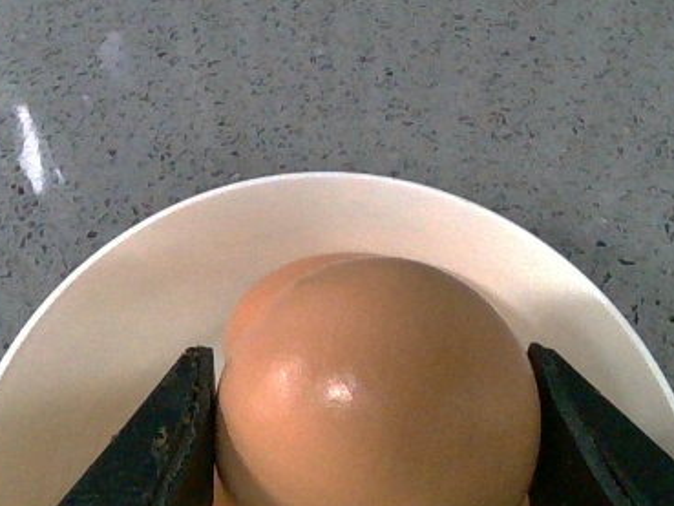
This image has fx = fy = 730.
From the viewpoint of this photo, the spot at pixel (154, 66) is 0.229 m away.
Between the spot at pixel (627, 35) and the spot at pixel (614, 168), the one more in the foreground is the spot at pixel (614, 168).
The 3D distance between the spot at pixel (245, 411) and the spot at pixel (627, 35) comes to 0.207 m.
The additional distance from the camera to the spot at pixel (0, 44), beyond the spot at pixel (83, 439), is 0.099 m.
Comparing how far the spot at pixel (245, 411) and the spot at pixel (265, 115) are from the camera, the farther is the spot at pixel (265, 115).
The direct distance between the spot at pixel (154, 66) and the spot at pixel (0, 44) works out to 0.055 m.
